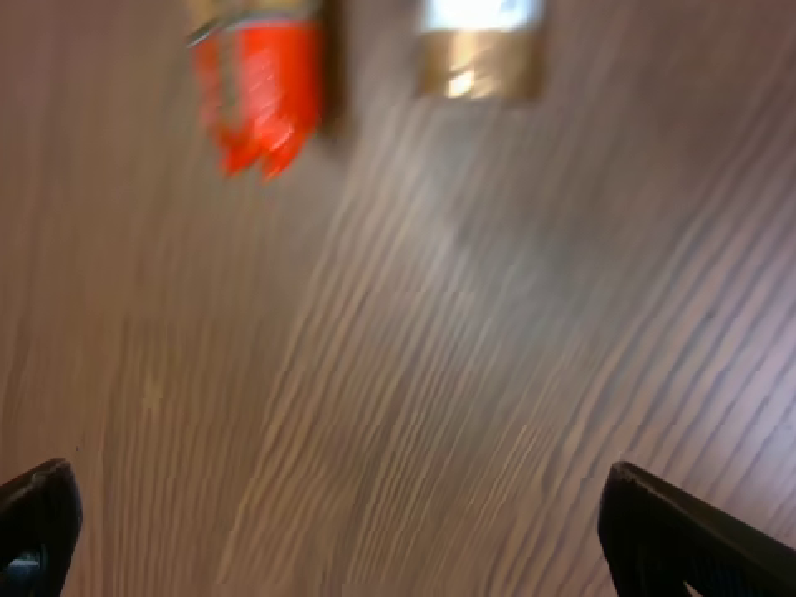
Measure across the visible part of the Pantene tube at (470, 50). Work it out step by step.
Real size ≈ 5.8 cm
Opposite edges: (420, 50), (543, 50)
Size in pixels = 543 - 420 = 123 px
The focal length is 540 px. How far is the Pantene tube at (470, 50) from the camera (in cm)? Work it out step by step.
Distance from the camera = focal length * real size / size in pixels = 540 * 5.8 / 123 = 25.5 cm
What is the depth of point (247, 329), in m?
0.34
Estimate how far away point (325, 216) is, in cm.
30.5
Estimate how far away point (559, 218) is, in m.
0.27
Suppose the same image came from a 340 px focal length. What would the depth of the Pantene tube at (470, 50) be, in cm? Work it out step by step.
Distance from the camera = focal length * real size / size in pixels = 340 * 5.8 / 123 = 16.0 cm
